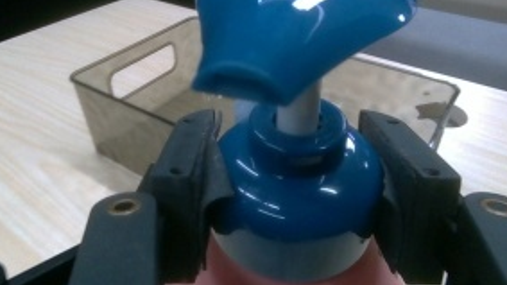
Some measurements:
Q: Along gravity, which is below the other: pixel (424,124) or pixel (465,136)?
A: pixel (465,136)
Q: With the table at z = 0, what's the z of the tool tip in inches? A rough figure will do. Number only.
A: 6
